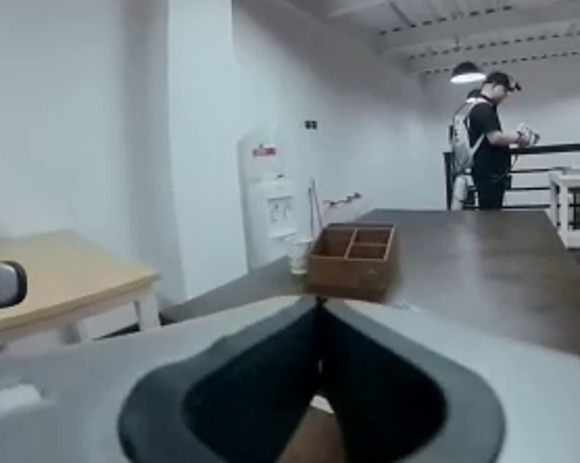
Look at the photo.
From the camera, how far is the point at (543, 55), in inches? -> 138 in
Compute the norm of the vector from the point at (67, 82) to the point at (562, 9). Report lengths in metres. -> 5.20 m
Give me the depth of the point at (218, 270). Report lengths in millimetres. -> 2098 mm
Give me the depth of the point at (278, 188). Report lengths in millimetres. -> 2337 mm
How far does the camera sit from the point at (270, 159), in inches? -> 91 in
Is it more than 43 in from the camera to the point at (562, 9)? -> yes
